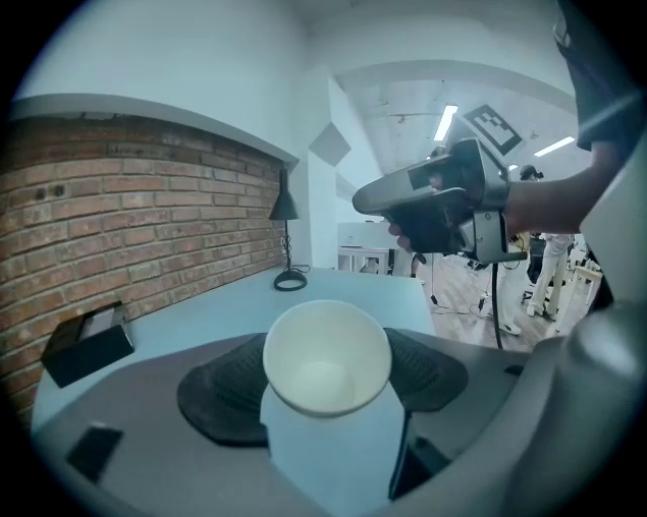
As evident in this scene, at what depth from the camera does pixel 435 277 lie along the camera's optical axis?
2.636 meters

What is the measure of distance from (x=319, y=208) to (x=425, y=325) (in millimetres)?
884

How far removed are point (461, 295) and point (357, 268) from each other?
5.588 feet

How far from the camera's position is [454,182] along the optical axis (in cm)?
10.8

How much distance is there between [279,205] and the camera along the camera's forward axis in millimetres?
576

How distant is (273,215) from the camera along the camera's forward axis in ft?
1.843

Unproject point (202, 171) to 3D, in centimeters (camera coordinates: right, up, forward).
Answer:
(-49.9, 35.7, 48.8)

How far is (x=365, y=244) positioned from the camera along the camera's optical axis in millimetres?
1487

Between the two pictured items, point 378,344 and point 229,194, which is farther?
point 229,194

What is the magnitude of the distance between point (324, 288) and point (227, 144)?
0.805 m

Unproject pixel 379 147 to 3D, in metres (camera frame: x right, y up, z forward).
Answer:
(1.432, 2.870, 3.314)

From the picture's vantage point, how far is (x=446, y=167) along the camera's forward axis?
105mm

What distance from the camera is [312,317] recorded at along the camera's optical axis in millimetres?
92

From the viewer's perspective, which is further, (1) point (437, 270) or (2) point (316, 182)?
(1) point (437, 270)

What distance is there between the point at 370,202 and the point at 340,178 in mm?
1526

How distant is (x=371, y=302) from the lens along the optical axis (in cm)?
49.9

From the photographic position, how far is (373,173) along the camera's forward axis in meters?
3.008

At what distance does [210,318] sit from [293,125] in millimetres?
1070

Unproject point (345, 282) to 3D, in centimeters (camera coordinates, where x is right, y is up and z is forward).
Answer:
(9.9, -10.6, 67.3)

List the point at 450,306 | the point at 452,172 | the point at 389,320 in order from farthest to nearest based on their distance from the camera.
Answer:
the point at 450,306, the point at 389,320, the point at 452,172

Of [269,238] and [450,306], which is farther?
[450,306]

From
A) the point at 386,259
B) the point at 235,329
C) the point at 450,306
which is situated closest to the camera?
the point at 235,329
